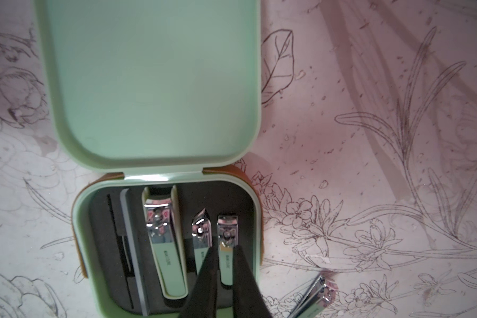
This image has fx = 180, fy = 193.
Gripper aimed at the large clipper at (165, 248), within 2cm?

Nope

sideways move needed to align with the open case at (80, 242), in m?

0.08m to the left

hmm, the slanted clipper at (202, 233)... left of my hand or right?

Left

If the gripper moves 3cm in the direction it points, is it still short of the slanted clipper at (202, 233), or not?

Nope

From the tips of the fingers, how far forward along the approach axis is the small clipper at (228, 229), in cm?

~2cm

